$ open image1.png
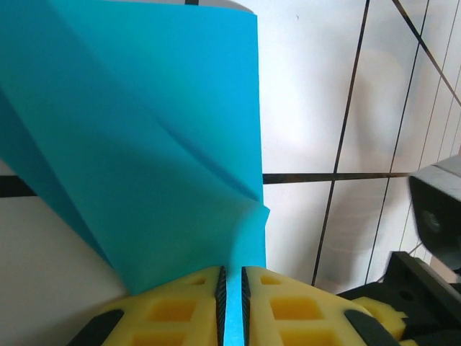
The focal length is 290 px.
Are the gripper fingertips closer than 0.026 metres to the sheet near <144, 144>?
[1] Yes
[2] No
[2]
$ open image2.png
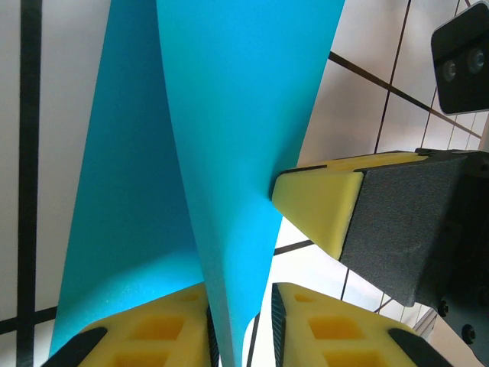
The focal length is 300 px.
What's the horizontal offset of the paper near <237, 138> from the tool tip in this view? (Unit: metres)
left: 0.004 metres
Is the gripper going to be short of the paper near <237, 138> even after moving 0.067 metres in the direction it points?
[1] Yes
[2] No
[2]
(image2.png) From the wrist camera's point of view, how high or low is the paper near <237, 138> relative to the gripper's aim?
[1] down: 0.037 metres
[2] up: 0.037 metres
[2]
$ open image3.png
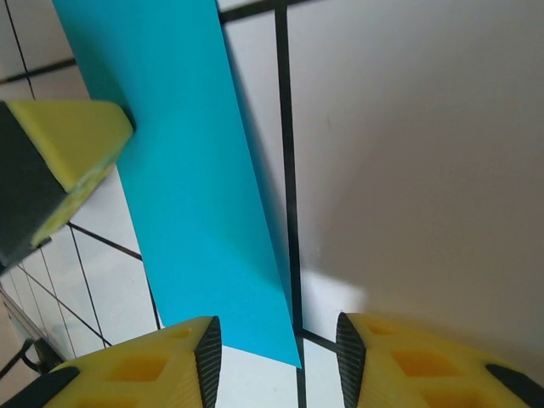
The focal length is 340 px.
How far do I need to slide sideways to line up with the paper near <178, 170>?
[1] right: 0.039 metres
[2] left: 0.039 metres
[2]
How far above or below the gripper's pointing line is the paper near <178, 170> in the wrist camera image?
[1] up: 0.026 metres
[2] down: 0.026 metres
[1]
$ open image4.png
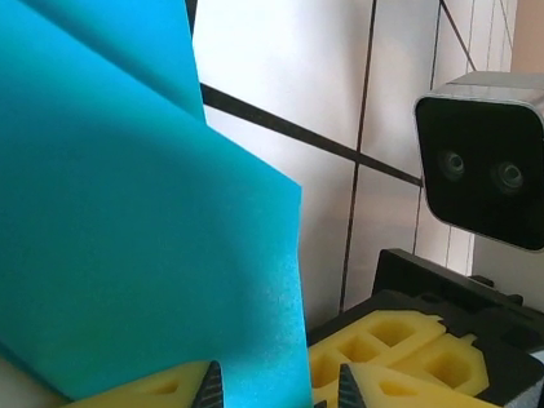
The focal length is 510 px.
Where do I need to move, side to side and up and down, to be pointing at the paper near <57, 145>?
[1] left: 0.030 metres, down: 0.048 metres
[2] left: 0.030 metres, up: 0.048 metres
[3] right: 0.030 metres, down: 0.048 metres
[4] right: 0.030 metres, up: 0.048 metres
[2]
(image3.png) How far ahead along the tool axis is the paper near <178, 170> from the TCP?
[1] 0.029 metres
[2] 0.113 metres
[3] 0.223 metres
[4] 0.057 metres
[4]
